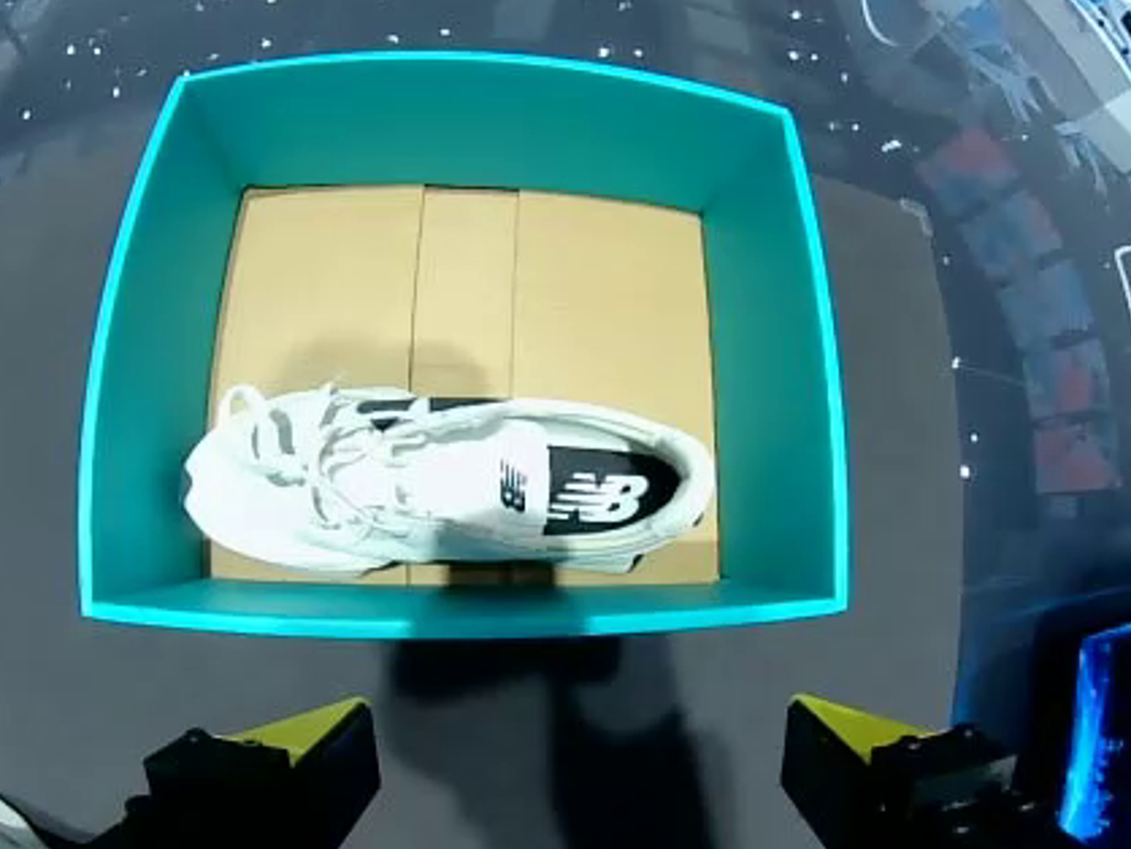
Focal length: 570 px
**Measure the width of the white shoe from the image.**
77 millimetres

**From where this photo was taken, how far away is the teal shoebox?**
248 millimetres

